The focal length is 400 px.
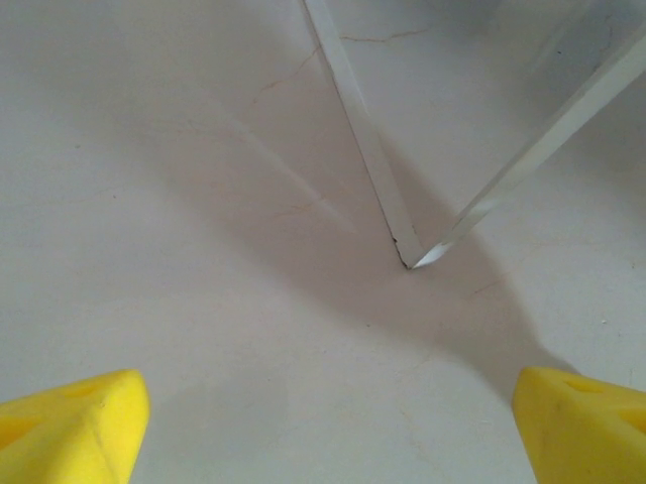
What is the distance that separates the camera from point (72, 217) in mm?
172

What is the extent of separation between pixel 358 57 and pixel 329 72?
22 mm

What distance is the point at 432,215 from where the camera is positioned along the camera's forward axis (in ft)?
0.667

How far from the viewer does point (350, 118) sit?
21.6cm

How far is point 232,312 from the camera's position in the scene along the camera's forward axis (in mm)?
169

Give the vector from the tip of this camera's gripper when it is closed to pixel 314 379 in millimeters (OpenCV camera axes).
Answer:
(-5, 23, 71)

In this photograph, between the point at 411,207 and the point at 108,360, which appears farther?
the point at 411,207

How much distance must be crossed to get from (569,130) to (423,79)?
6.18 inches

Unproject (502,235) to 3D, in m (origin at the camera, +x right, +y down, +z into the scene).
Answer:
(0.093, -0.003, 0.206)

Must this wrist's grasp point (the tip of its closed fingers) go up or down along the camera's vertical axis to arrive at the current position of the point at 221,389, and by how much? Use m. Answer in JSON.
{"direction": "down", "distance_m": 0.024}

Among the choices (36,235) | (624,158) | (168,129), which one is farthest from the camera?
(624,158)

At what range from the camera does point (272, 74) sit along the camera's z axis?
0.219 metres

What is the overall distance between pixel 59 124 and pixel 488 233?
218mm

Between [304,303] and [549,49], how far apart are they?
243 mm

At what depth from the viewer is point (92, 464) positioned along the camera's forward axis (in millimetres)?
74

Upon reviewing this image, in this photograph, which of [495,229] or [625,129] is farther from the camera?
[625,129]

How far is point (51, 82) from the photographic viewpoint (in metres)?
0.194

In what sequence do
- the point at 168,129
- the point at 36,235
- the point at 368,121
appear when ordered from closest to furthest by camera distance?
the point at 36,235
the point at 168,129
the point at 368,121

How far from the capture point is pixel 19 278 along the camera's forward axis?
0.159 metres

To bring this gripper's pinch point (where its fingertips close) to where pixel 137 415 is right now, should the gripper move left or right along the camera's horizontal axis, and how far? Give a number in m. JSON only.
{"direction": "left", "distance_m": 0.044}

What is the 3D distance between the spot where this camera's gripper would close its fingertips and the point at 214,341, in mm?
85

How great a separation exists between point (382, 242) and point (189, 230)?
9.0 centimetres

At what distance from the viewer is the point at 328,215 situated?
0.635 feet

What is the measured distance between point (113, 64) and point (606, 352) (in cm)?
28.7

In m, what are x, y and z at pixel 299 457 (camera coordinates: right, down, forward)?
(-0.009, 0.084, 0.153)

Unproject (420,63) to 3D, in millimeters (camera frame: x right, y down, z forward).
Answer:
(59, -109, 241)
